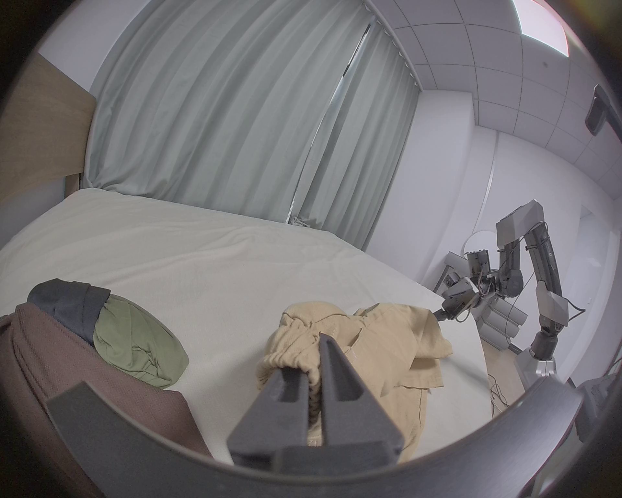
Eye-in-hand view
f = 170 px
1. I want to know how far the spot at (280,161) is from the camera.
1.12 meters
2. Which is closer: the spot at (219,318), the spot at (448,207)?
The spot at (219,318)
3. is the spot at (299,155) behind the spot at (394,192) depth-wise
Return a boolean.
False
